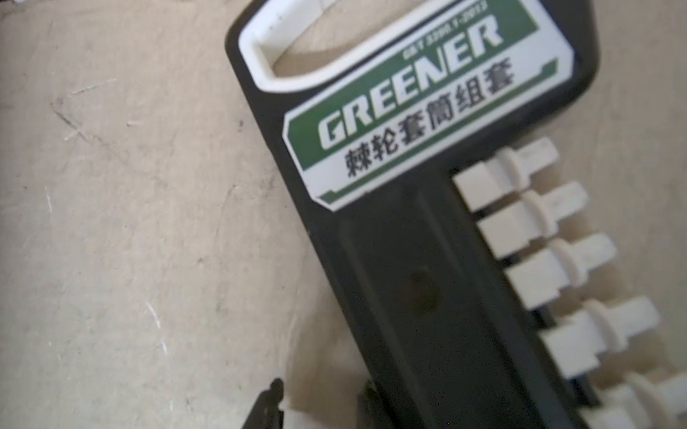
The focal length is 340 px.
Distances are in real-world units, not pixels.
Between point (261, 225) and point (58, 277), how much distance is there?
0.277ft

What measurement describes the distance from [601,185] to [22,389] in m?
0.203

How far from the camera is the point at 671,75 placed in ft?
0.319

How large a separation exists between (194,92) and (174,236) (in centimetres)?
5.0

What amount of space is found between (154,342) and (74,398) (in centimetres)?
3.8

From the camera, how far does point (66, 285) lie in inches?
4.65

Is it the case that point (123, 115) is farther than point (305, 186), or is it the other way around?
point (123, 115)

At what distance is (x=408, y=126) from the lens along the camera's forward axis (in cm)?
8.8

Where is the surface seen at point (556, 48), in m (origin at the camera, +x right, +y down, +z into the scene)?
(0.049, -0.036, 0.083)

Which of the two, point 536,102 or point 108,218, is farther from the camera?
point 108,218

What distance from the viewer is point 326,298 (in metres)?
0.104

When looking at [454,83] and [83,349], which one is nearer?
[454,83]

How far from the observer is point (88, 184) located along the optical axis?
4.80 inches

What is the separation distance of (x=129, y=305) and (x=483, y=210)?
0.387ft

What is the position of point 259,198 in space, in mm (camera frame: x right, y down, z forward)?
(-29, -5, 111)

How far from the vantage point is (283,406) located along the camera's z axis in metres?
0.101

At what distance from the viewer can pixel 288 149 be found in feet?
0.303

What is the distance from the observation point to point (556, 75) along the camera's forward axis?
0.085 m

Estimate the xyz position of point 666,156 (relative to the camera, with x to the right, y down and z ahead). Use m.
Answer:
(0.084, -0.014, 0.096)

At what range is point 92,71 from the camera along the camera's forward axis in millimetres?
128

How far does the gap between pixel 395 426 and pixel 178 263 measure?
8.3 centimetres
